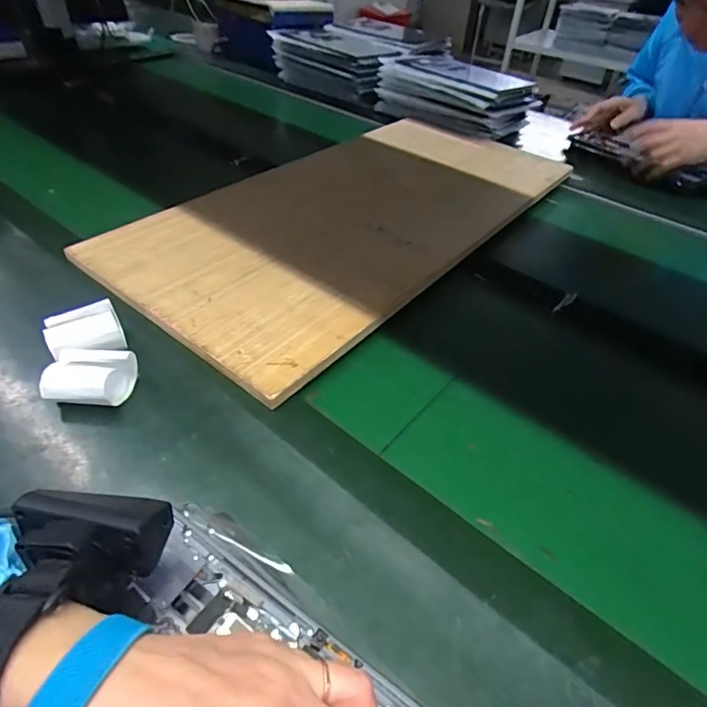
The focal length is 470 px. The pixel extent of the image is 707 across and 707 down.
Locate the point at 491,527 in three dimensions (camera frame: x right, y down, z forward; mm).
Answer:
(105, 132, 357)

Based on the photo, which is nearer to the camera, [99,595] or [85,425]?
[99,595]

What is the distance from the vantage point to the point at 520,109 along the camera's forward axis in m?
0.901

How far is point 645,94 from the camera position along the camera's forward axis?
1.039 metres

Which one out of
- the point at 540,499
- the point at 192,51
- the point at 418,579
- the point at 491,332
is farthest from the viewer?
the point at 192,51

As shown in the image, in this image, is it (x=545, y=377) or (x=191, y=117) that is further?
(x=191, y=117)

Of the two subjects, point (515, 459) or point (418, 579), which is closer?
point (418, 579)

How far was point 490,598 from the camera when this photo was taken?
0.311 meters

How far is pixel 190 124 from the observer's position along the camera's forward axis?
100.7 cm

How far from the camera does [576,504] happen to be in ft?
1.266

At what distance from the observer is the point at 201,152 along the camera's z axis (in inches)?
39.85

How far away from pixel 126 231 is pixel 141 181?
1.829 ft

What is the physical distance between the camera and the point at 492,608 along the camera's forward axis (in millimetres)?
307

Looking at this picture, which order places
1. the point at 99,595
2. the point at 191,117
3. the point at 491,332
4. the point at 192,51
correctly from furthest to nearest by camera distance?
the point at 192,51
the point at 191,117
the point at 491,332
the point at 99,595

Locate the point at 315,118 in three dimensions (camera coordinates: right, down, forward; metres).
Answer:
(-0.083, -0.519, 1.045)

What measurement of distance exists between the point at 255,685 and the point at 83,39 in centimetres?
167.1

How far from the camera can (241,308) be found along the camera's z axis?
0.489 meters

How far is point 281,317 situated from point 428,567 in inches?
10.78

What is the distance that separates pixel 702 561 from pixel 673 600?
0.039 metres

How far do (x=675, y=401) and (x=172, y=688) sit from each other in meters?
0.574

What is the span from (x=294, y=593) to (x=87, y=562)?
0.106 m

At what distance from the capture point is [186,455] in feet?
1.273

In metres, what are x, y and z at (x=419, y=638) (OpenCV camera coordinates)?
(0.042, 0.179, 0.296)
